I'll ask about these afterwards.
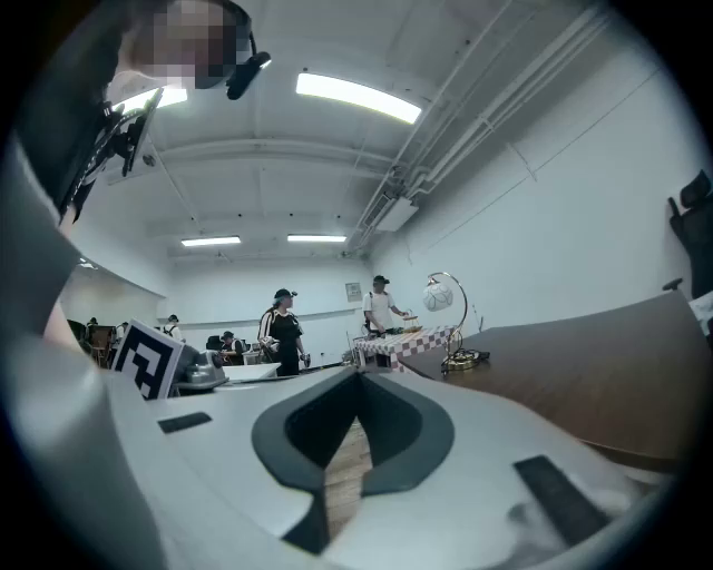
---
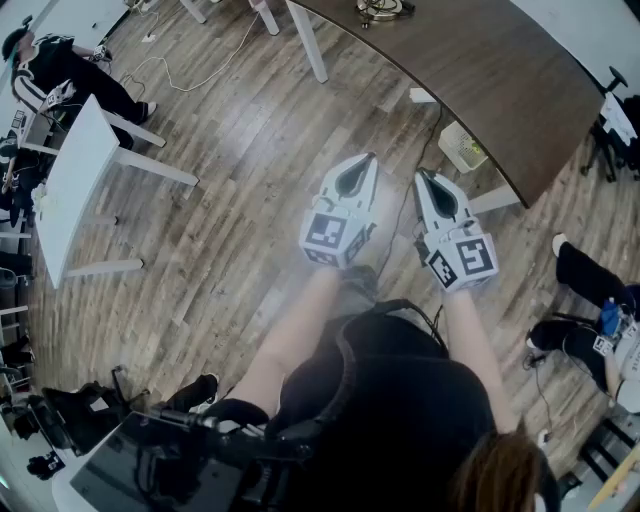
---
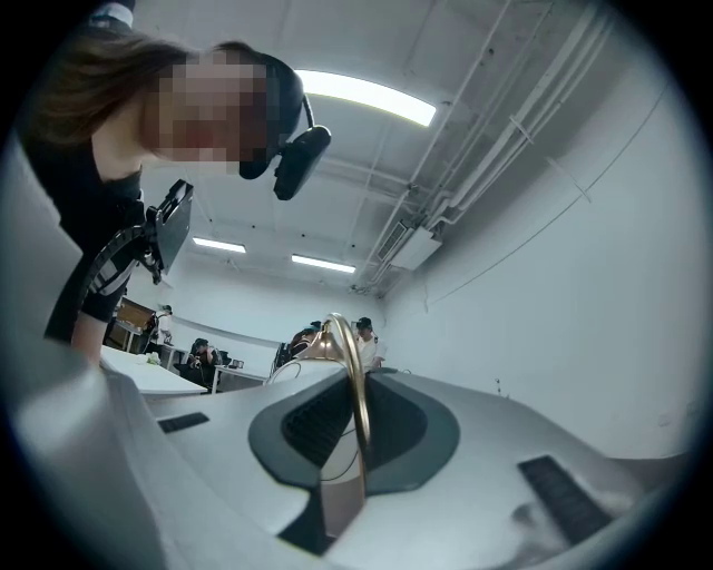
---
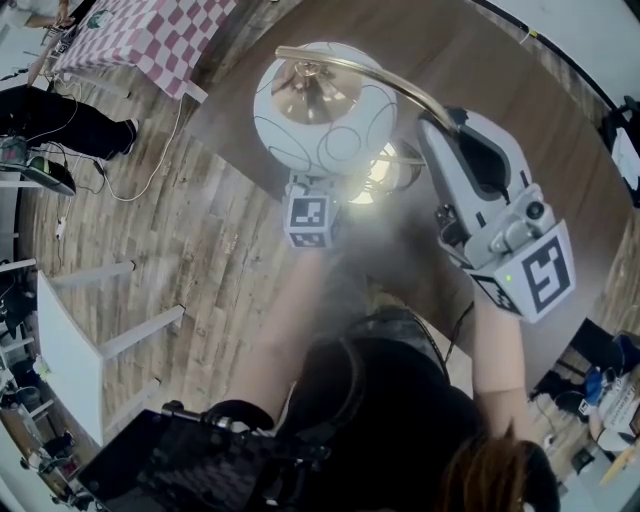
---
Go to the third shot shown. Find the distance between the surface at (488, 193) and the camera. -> approx. 5.7 ft
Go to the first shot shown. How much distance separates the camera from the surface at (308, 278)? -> approx. 13.9 ft
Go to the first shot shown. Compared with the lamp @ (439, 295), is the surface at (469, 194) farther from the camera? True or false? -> true
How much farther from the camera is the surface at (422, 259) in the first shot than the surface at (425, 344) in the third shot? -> 1.6 ft
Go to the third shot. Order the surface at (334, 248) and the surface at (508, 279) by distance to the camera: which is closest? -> the surface at (508, 279)
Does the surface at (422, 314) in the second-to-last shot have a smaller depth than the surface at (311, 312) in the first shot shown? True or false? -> true
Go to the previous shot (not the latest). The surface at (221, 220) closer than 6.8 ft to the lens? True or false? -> false
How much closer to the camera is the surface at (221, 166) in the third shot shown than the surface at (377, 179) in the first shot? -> 3.1 ft
